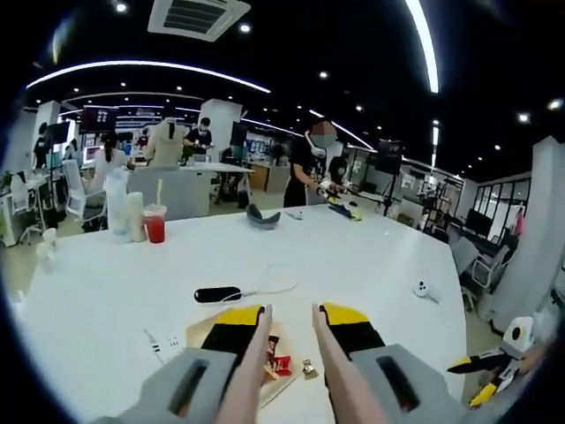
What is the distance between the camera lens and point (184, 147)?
2450 mm

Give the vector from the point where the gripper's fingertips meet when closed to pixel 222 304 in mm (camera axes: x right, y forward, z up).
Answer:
(-151, 263, -150)

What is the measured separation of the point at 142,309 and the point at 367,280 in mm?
689

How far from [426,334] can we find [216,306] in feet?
1.902

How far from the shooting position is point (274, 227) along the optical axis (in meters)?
0.908

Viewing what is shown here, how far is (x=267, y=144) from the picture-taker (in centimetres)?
561.5

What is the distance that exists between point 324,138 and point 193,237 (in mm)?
1299

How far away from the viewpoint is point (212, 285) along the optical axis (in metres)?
0.445

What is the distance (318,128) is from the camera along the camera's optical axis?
4.935 ft

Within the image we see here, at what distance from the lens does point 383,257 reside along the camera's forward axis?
0.796m

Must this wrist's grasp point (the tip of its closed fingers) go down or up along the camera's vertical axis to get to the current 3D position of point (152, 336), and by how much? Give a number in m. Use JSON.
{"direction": "down", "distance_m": 0.184}

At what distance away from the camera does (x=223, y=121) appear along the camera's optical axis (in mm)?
4793

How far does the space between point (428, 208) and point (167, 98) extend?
829.8 cm

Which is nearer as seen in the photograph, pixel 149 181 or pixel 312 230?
pixel 312 230

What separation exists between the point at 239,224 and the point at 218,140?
4.954m

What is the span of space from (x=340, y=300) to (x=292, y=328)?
0.180 metres

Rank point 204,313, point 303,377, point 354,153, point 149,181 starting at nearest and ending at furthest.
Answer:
point 303,377 < point 204,313 < point 149,181 < point 354,153

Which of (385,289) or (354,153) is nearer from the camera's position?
(385,289)

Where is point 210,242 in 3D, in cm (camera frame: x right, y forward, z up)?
(-29.1, 65.1, -8.8)

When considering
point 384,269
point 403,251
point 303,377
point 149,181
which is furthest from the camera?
point 149,181

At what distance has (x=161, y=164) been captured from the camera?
159.4 centimetres

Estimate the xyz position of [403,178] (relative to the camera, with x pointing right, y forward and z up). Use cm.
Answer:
(379.6, 523.8, 132.2)

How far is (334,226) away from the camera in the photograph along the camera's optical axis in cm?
109.4

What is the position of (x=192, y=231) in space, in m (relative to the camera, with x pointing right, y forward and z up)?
(-0.392, 0.687, -0.053)

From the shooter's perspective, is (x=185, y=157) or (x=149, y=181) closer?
(x=149, y=181)

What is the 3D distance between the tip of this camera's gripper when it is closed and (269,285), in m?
0.403

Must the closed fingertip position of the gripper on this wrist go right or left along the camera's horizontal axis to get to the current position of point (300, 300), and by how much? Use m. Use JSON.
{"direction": "right", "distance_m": 0.035}
